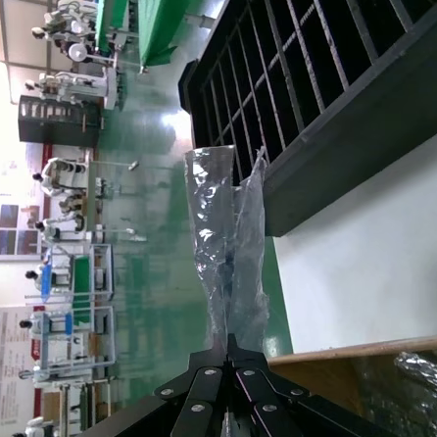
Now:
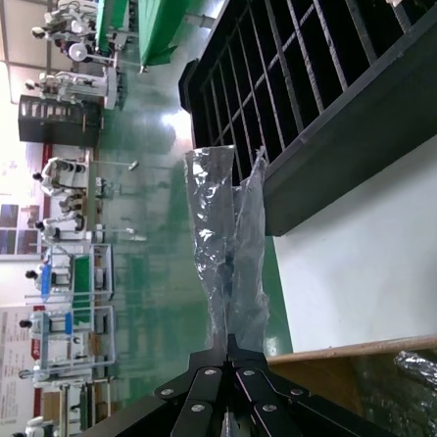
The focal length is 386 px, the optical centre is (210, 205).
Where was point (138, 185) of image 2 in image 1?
[138, 185]
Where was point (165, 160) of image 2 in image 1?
[164, 160]
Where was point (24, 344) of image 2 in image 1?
[25, 344]
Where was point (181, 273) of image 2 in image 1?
[181, 273]
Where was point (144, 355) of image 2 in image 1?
[144, 355]
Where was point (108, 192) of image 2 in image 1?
[108, 192]
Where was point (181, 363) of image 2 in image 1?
[181, 363]
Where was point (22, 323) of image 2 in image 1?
[22, 324]
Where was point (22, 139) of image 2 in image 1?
[21, 139]
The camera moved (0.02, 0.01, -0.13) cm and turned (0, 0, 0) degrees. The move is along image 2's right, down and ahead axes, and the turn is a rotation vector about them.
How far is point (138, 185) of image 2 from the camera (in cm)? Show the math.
Match in image 1: (138, 185)
Lens distortion: small
Corrected for the turn = (138, 185) rotated by (0, 0, 0) degrees = (138, 185)
Disparity in x = 138 − 138 = 0 px, too small to triangulate
Estimated depth ≈ 528.1 cm
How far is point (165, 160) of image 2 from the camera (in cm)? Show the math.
Match in image 1: (164, 160)
Lens distortion: small
Corrected for the turn = (164, 160) rotated by (0, 0, 0) degrees = (164, 160)
Disparity in x = 164 − 165 = -1 px, too small to triangulate
Estimated depth ≈ 427.7 cm
